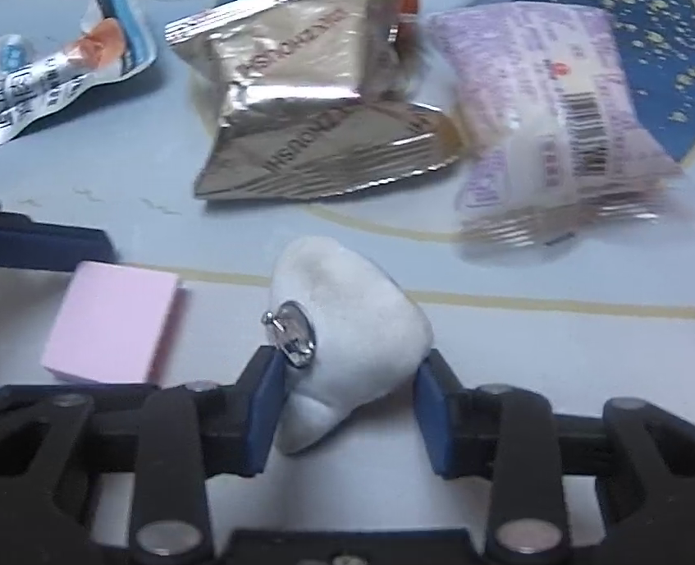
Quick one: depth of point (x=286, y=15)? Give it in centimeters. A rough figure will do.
21 centimeters.
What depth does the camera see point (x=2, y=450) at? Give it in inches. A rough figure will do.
It's 3 inches away.
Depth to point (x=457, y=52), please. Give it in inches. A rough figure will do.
That's 8 inches.
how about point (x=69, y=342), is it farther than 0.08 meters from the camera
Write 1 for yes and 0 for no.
1
